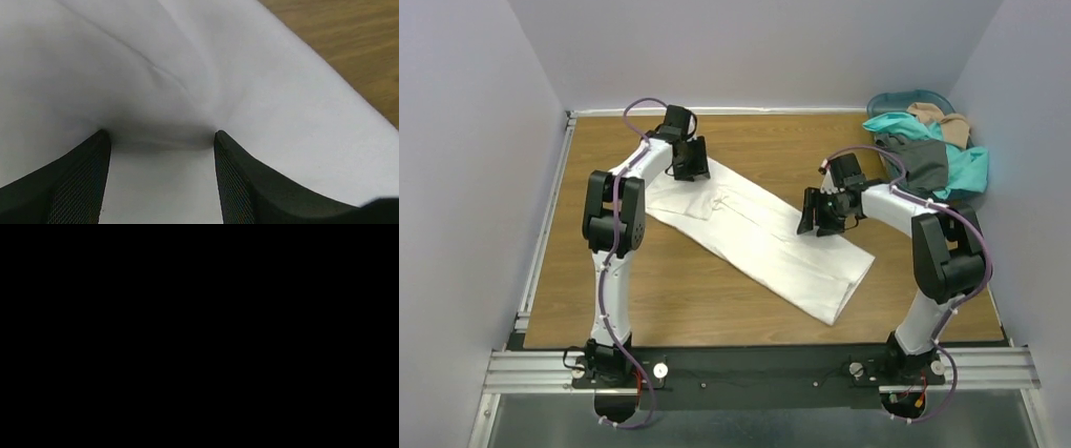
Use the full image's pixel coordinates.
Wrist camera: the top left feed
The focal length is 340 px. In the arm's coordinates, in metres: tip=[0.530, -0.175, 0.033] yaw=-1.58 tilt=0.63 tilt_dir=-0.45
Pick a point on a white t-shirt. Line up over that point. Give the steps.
White t-shirt: at (22, 10)
Going straight down, the gripper lands at: (157, 133)
Offset right in the image ≈ -0.049 m
Offset up in the image ≈ 0.056 m
Image right, in the arm's axes = (cos(yaw), sin(yaw)) = (cos(-1.58), sin(-1.58)) = (-0.009, -1.000)
Image up, in the arm's axes = (-sin(yaw), cos(yaw)) = (1.000, -0.009)
Move = offset right * image right + offset up * image up = -0.049 * (-0.009, -1.000) + 0.056 * (1.000, -0.009) = (0.056, 0.048) m
Goal = tip + move = (0.530, -0.175) + (0.056, 0.048) = (0.586, -0.127) m
Distance to move = sqrt(0.056^2 + 0.048^2) = 0.074 m
Lined up before the move (within 0.02 m)? 0.074 >= 0.02, so no
